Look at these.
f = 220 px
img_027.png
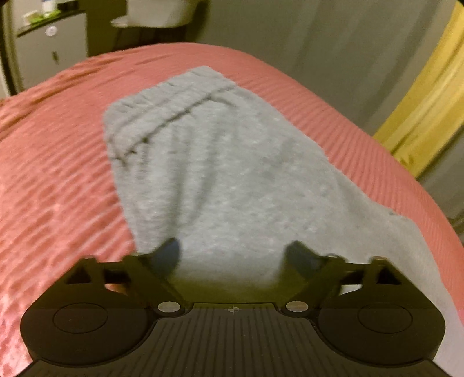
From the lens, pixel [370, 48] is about 66.7 centimetres away.
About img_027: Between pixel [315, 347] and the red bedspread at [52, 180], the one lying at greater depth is the red bedspread at [52, 180].
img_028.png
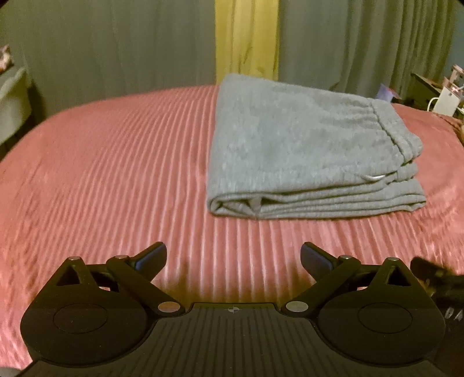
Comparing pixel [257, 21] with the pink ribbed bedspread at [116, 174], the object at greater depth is pixel [257, 21].
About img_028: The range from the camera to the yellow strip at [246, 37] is 89.2 centimetres.
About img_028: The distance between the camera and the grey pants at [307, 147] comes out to 27.7 centimetres.
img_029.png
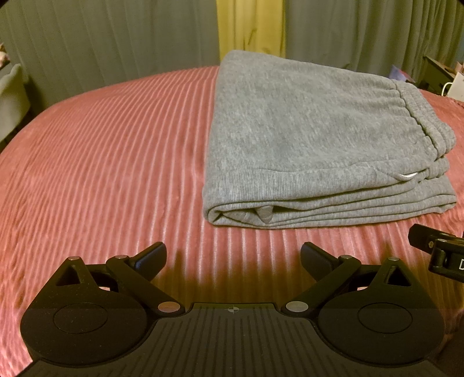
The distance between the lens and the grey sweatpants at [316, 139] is 21.7 centimetres.
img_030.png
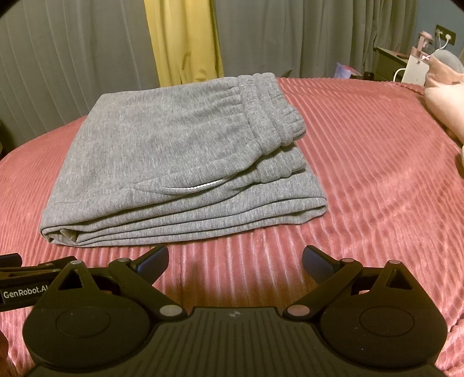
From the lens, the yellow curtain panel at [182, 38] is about 81.9 centimetres away.
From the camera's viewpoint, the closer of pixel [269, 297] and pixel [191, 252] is pixel [269, 297].
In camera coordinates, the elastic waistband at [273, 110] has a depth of 20.8 centimetres.
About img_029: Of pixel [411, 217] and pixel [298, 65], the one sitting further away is pixel [298, 65].
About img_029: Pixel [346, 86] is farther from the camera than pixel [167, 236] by 6.6 centimetres.
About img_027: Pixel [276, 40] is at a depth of 92.7 centimetres.
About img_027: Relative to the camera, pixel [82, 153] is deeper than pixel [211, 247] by 3.6 centimetres.
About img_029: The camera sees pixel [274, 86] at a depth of 23.8 centimetres.
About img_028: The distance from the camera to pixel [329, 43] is 87.9 centimetres.
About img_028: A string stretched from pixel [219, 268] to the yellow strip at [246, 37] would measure 110.3 centimetres.
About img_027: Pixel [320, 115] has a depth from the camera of 34.3 centimetres.
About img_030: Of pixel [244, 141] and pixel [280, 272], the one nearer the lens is pixel [280, 272].
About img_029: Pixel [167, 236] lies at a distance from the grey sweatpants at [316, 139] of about 18.1 centimetres.
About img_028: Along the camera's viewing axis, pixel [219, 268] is 20.9 centimetres out.
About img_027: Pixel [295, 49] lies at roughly 90.4 centimetres from the camera.
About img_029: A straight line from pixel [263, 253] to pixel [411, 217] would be 18.1 centimetres long.
